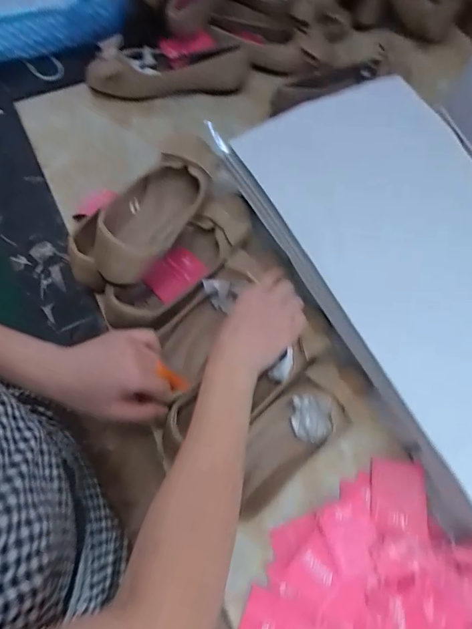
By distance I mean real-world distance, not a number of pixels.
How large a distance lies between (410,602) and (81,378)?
0.406 m

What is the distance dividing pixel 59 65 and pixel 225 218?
41.6 cm

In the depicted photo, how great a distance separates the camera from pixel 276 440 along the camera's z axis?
46.5 cm

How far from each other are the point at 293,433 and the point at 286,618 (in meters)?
0.182

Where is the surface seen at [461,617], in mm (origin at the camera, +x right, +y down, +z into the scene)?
(231, 310, 411)

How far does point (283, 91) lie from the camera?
1.949 feet

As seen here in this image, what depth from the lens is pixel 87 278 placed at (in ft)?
1.566

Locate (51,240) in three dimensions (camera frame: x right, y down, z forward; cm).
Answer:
(-25.4, -10.1, 55.2)

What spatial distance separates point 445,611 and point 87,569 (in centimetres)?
36.8

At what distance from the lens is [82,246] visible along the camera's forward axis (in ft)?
1.582

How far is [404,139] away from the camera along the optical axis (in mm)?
560

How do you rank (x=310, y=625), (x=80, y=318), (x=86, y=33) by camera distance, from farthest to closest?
(x=86, y=33)
(x=80, y=318)
(x=310, y=625)

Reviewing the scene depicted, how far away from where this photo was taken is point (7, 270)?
541mm

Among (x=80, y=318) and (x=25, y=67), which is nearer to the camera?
(x=80, y=318)

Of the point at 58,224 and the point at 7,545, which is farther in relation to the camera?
the point at 58,224

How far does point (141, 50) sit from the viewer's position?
60.7 centimetres

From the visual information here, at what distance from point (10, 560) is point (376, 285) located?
69.5 centimetres

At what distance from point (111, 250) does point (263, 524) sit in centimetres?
33.6

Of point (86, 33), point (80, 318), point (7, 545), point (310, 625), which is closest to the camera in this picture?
point (7, 545)

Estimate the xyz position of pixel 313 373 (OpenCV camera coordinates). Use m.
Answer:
(0.090, 0.069, 0.467)

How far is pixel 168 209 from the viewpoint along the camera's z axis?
499mm

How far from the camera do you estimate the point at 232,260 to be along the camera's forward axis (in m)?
0.498

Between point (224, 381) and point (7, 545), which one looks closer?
point (7, 545)
